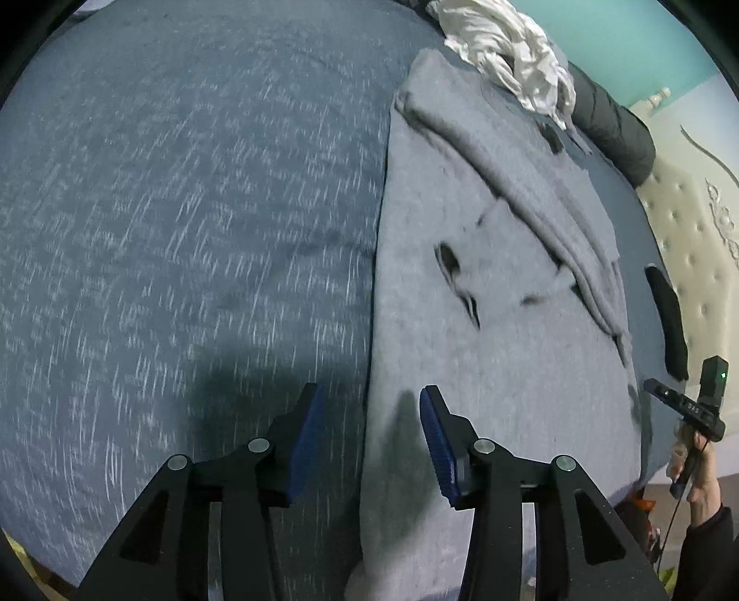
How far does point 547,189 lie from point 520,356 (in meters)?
0.242

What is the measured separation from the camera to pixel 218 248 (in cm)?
14.0

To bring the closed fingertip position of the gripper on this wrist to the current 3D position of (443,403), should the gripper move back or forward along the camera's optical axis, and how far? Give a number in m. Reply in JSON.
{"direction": "back", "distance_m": 0.022}

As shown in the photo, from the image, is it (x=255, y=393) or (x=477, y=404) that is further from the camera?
(x=477, y=404)

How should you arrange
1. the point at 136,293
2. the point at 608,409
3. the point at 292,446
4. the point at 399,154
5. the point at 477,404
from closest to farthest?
1. the point at 292,446
2. the point at 136,293
3. the point at 477,404
4. the point at 399,154
5. the point at 608,409

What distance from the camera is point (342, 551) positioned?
12.3 cm

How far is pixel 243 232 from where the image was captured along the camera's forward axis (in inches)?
5.82

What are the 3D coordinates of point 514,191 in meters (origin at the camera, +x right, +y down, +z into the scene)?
(0.145, -0.128, 0.242)

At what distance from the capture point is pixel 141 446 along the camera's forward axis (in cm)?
9.8

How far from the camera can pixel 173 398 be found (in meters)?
0.113

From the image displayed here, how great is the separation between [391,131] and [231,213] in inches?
6.33

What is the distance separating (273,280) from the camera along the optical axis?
0.150m

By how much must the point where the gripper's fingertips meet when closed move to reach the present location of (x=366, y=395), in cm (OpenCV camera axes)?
(-0.2, 0.8, 2.4)

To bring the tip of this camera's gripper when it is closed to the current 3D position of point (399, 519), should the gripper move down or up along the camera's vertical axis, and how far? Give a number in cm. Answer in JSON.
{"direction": "down", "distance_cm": 8.1}

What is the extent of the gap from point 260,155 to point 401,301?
0.453ft

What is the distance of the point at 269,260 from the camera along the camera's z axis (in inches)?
5.95

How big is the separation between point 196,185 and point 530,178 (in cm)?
33.9

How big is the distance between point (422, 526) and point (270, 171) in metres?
0.245

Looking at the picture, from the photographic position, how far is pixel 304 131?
0.179 m

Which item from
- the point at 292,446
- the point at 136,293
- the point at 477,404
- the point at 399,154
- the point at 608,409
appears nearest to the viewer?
the point at 292,446

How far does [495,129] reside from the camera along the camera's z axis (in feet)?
0.985

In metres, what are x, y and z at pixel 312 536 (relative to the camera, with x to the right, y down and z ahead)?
(-0.032, 0.119, 0.120)

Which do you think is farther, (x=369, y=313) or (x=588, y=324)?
(x=588, y=324)

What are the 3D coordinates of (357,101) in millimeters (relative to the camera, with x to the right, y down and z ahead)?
(-13, -200, 210)

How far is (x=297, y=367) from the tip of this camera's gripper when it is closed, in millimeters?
41

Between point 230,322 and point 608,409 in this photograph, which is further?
point 608,409

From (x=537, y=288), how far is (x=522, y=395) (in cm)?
10.1
